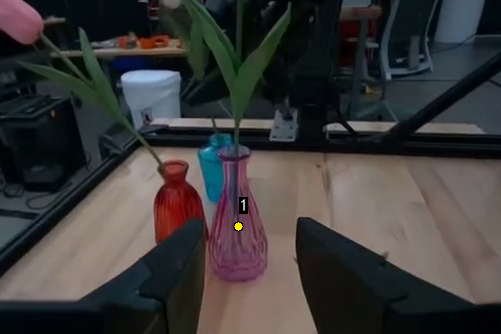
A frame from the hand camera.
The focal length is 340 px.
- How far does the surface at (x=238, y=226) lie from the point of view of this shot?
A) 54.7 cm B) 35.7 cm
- B
